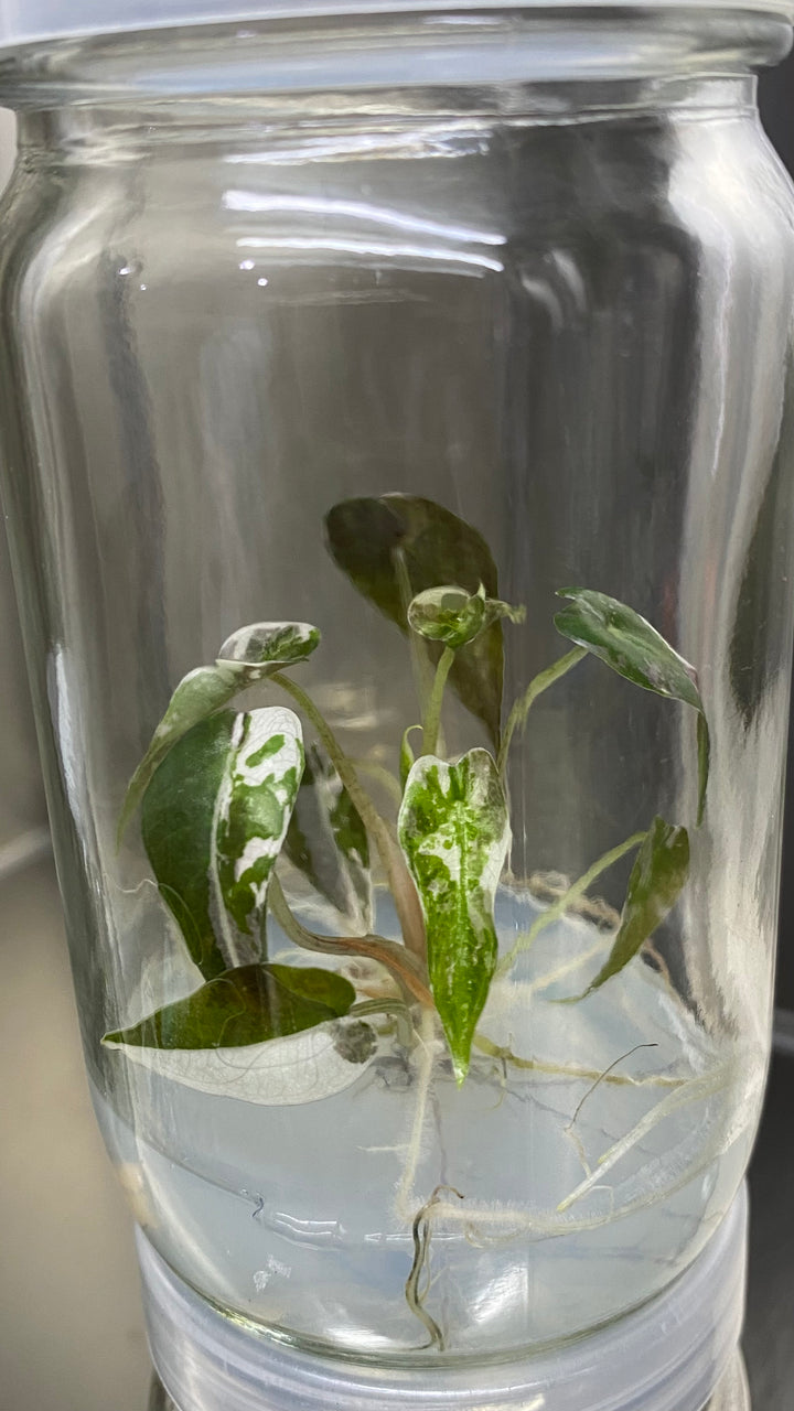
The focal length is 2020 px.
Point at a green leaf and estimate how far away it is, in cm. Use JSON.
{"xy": [457, 882], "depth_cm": 16.9}
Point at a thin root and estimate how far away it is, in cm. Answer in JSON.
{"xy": [422, 1266], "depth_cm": 19.5}
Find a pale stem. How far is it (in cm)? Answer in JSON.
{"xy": [372, 825], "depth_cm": 20.4}
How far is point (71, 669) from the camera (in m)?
0.205
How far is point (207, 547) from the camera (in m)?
0.197
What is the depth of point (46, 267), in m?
0.192
